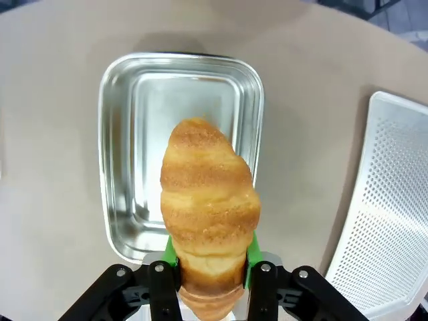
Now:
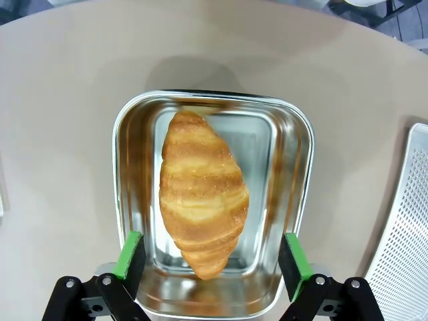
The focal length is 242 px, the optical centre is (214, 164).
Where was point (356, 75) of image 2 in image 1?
[313, 47]
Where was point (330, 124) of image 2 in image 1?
[290, 89]
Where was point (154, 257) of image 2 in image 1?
[134, 212]
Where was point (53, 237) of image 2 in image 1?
[44, 197]
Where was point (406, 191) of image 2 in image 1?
[373, 158]
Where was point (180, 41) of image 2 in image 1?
[160, 20]
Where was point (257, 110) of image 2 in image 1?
[222, 74]
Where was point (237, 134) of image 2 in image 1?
[205, 96]
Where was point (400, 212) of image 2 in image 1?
[368, 179]
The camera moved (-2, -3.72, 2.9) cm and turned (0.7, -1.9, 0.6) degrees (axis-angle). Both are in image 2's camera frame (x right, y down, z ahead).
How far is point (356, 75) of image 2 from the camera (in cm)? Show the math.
In image 1: (313, 47)
Lens distortion: too large to triangulate
Depth by eye ≈ 18.0 cm
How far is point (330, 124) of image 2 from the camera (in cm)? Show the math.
In image 1: (290, 89)
Lens distortion: too large to triangulate
Depth by eye ≈ 19.3 cm
